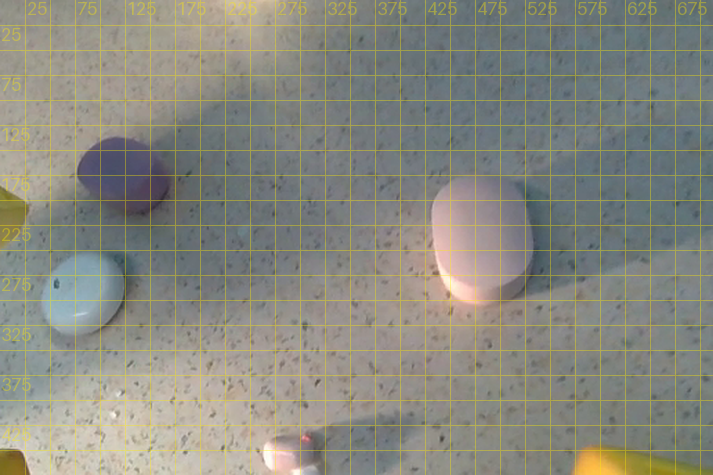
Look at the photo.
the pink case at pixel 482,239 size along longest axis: 0.060 m
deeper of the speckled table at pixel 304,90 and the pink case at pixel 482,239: the speckled table
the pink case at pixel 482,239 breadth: 0.040 m
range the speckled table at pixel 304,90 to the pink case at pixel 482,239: 0.170 m
